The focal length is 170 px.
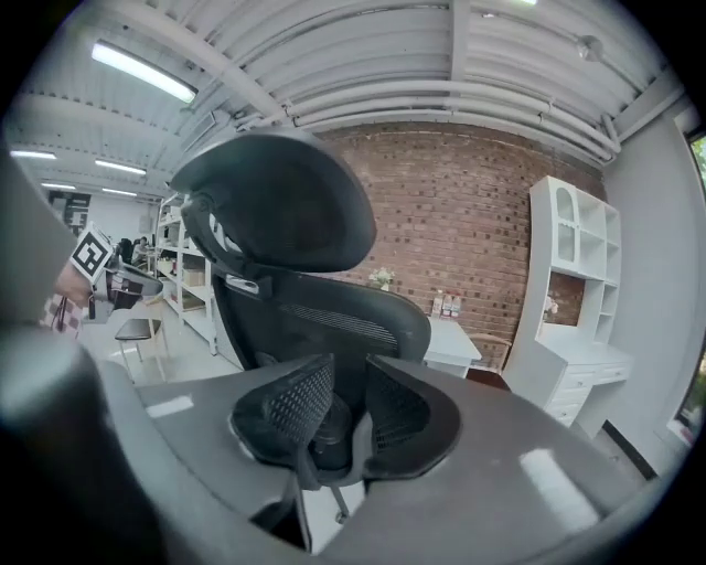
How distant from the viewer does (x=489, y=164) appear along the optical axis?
3.381 ft

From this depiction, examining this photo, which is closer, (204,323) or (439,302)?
(439,302)

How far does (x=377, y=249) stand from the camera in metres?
1.41

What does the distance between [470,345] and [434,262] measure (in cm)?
69.9

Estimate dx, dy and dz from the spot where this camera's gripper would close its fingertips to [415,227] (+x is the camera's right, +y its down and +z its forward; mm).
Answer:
(526, -464, 1191)

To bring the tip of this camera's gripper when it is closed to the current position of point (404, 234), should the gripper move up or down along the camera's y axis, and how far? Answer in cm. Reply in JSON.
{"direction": "up", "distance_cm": 41.2}

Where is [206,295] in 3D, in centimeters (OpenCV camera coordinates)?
(-139.0, 16.9, 128.8)

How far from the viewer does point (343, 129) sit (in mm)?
1451

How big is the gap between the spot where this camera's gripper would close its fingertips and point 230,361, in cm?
188.3

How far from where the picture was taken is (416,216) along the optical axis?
128.7 cm

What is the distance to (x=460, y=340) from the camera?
0.86 metres

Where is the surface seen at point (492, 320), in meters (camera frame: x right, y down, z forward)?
(1.153, 0.355, 1.112)

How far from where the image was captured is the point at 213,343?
4.406 ft

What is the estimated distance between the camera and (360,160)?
141.4 centimetres

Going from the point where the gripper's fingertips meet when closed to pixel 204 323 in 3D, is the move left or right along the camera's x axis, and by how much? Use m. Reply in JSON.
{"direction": "left", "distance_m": 1.813}

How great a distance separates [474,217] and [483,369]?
1.27 meters

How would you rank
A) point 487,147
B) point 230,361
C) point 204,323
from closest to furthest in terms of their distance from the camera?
1. point 487,147
2. point 230,361
3. point 204,323

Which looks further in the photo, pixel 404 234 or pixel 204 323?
pixel 204 323

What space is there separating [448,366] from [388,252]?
3.139ft

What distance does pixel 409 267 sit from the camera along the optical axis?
1331mm

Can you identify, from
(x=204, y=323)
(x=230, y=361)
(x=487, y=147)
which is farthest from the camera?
(x=204, y=323)

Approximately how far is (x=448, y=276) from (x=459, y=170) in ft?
3.02

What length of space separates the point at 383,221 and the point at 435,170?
2.125ft

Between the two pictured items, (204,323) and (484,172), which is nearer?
(484,172)

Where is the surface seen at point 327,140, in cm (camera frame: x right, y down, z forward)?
(-28.0, -150.8, 152.1)

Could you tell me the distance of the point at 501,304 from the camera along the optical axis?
1.08m

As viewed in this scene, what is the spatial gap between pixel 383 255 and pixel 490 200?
1.03 meters
